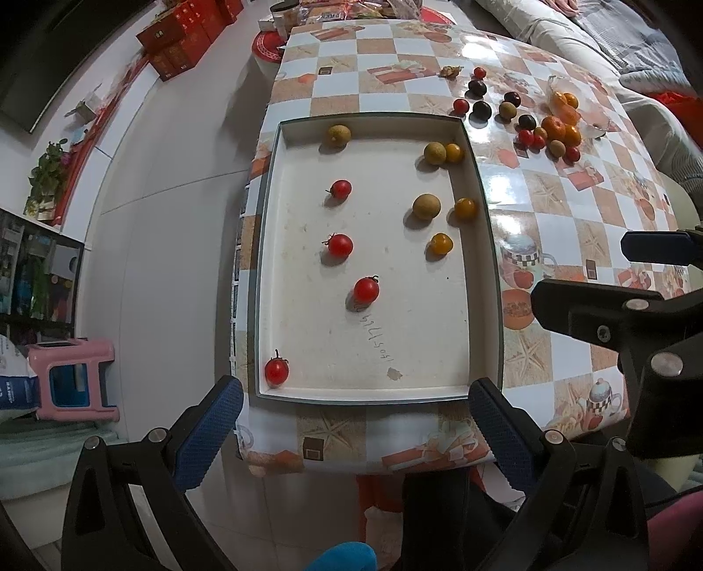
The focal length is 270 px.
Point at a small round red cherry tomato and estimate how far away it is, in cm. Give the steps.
Position in the image: (367, 288)
Edges: (364, 277), (368, 303)
Size in pixels = √((368 - 364)² + (303 - 277)²) = 26 px
Actual size ≈ 2.3 cm
Depth = focal length · actual size / size in pixels = 270 · 2.3 / 26 = 23.9 cm
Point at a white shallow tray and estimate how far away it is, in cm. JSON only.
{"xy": [430, 334], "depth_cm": 23.8}
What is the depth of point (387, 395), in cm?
22.4
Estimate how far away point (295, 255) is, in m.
0.259
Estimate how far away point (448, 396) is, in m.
0.205
